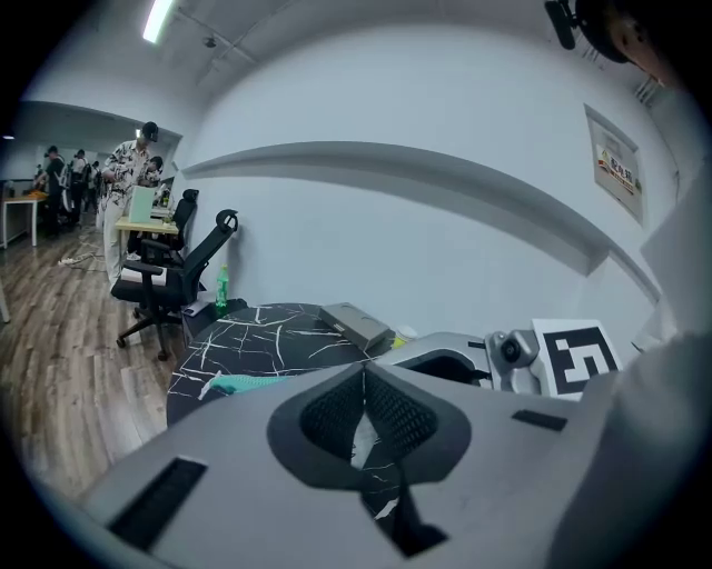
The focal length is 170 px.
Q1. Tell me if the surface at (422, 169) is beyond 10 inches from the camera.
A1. yep

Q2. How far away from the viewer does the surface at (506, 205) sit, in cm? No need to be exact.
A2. approximately 54 centimeters

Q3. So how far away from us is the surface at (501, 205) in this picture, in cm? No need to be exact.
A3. approximately 55 centimeters

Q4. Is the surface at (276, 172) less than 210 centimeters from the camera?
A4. yep

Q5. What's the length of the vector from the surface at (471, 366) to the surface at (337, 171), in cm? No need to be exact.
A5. approximately 98 centimeters

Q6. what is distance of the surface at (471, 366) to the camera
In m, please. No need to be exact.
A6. approximately 0.11 meters

